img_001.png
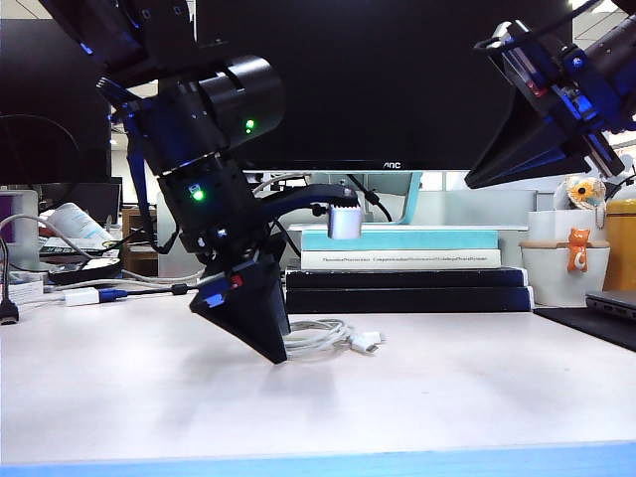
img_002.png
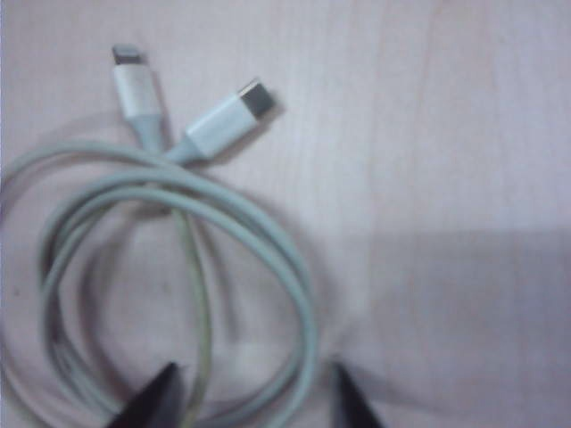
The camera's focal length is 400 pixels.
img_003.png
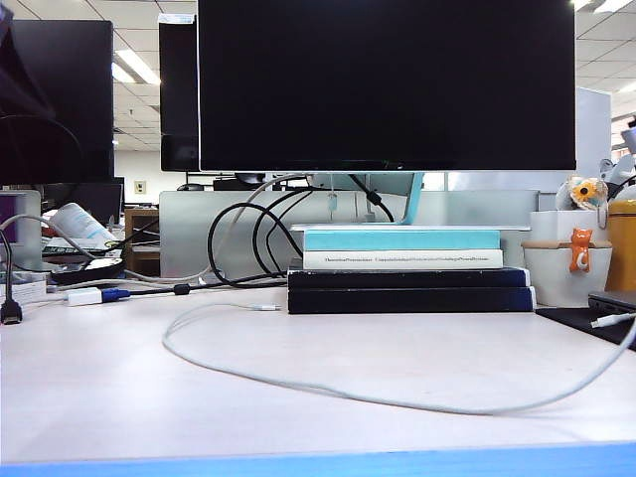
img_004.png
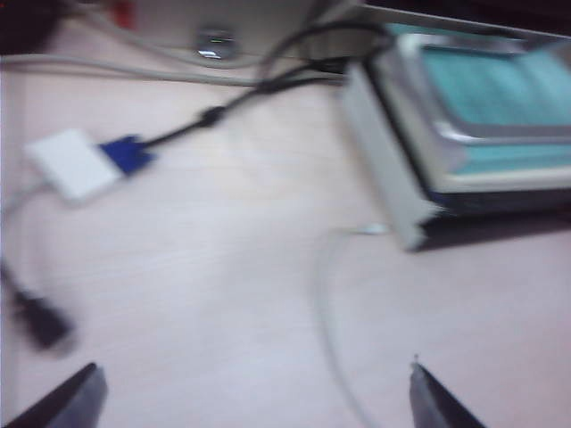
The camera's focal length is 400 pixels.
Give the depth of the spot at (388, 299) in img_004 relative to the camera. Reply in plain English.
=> 35.6 cm.
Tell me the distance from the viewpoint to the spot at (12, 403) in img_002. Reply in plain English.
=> Roughly 12.6 cm from the viewpoint.
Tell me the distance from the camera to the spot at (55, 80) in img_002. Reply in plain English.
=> 11.7 cm, roughly.
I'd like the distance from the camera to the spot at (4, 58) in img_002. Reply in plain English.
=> The camera is 12.1 cm from the spot at (4, 58) in img_002.
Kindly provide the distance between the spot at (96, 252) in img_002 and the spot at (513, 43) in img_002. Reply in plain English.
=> Around 11.7 cm.
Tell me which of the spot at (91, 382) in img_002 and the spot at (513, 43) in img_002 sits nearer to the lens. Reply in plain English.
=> The spot at (513, 43) in img_002, it seems.
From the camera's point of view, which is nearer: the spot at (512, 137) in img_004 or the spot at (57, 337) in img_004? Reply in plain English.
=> It's the spot at (57, 337) in img_004.
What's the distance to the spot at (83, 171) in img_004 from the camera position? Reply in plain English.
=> The spot at (83, 171) in img_004 sits about 30.5 cm away.
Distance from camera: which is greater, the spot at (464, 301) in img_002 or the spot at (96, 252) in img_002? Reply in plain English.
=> The spot at (96, 252) in img_002 is deeper.
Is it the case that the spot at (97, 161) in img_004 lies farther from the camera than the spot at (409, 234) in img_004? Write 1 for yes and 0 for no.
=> 0
